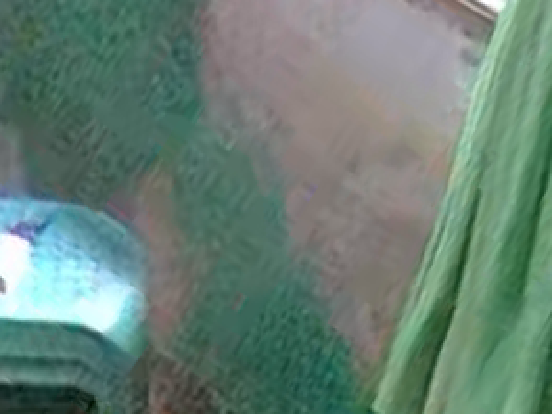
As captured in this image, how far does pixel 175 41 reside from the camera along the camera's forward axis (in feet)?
6.16

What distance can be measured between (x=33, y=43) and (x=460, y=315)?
838 mm

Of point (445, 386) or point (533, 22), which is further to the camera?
point (445, 386)

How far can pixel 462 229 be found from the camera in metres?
1.56

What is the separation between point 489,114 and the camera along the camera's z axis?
1.44 m

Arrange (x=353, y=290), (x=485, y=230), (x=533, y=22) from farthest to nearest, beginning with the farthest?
(x=353, y=290) → (x=485, y=230) → (x=533, y=22)

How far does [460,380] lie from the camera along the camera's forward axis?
1.62m

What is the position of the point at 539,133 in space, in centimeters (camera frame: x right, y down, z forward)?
(27.0, -7.5, 141.5)

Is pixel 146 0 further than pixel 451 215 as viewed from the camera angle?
Yes

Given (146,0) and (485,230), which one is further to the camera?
(146,0)

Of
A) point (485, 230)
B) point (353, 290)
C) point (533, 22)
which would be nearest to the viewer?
point (533, 22)

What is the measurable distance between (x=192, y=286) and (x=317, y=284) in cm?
25.3

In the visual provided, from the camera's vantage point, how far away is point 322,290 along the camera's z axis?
5.788 feet

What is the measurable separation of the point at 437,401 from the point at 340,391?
7.00 inches

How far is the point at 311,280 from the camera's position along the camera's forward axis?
69.66 inches

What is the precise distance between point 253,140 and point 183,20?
0.20 m

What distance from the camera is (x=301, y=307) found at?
178.5 centimetres

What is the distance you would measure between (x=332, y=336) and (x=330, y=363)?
3.6 centimetres

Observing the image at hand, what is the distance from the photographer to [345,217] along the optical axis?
5.561ft

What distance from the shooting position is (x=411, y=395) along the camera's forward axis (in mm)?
1689

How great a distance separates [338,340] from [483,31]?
55.6 centimetres

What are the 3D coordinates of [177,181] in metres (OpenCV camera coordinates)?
(-0.141, -0.037, 1.946)

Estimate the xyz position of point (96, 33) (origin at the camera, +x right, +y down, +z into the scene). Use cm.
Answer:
(-26.1, -25.2, 197.9)
